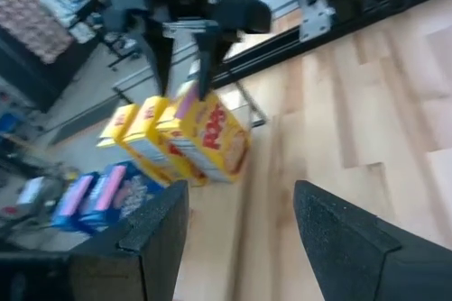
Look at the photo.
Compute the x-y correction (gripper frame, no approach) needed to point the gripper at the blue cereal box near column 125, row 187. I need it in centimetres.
The in-plane displacement from the gripper axis to the blue cereal box near column 125, row 187 amounts to 10.9 centimetres to the left and 10.1 centimetres down.
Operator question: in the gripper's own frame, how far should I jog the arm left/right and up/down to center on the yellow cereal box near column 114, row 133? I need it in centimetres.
In the end effector's frame, pointing the fingers straight at the yellow cereal box near column 114, row 133 calls for a shift of 14.7 centimetres to the left and 6.8 centimetres down.
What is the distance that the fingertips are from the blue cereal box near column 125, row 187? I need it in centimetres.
About 23.8 centimetres from the blue cereal box near column 125, row 187.
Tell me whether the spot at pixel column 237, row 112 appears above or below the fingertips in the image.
In the image, the spot at pixel column 237, row 112 is above the fingertips.
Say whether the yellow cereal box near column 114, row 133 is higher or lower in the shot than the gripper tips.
In the shot, the yellow cereal box near column 114, row 133 appears higher than the gripper tips.
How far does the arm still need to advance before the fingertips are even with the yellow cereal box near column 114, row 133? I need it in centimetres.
About 27.4 centimetres along the axis.
